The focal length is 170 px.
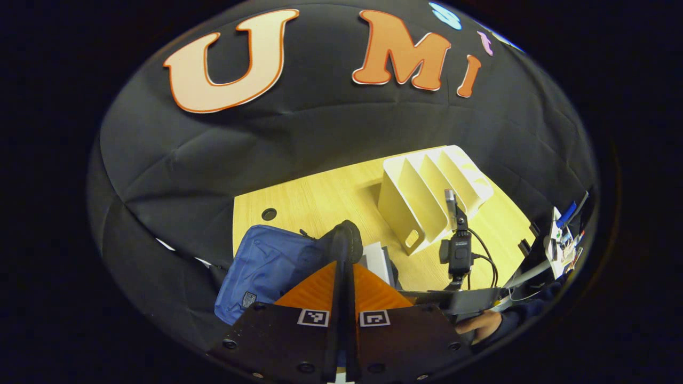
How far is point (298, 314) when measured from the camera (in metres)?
0.062

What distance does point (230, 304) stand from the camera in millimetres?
246

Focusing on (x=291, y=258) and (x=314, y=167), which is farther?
(x=314, y=167)

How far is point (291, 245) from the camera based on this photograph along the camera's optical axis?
1.304 feet

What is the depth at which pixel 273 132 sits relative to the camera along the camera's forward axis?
436 millimetres

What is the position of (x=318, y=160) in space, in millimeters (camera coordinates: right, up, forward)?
(-80, 157, 626)

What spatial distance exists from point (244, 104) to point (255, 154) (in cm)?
20.5

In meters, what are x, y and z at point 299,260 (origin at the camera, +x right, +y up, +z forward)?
(-0.098, -0.172, 0.376)

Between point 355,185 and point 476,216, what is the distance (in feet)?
1.751

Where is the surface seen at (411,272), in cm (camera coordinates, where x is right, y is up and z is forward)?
(20.7, -25.2, 42.3)

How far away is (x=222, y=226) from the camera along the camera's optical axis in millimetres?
626

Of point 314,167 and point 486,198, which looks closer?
point 486,198

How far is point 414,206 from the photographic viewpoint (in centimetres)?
51.5

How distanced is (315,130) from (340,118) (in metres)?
0.089

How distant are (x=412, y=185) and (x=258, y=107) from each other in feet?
1.665

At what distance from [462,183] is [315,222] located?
520mm

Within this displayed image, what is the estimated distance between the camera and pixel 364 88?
0.390m

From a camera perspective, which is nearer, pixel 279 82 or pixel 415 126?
pixel 279 82

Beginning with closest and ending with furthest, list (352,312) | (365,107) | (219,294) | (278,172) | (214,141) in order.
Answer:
1. (352,312)
2. (219,294)
3. (214,141)
4. (365,107)
5. (278,172)

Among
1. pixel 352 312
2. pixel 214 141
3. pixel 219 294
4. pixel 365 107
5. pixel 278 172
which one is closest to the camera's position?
pixel 352 312

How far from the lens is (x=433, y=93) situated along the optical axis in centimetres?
46.2

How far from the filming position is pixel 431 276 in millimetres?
406

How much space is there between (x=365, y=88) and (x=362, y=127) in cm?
16.9
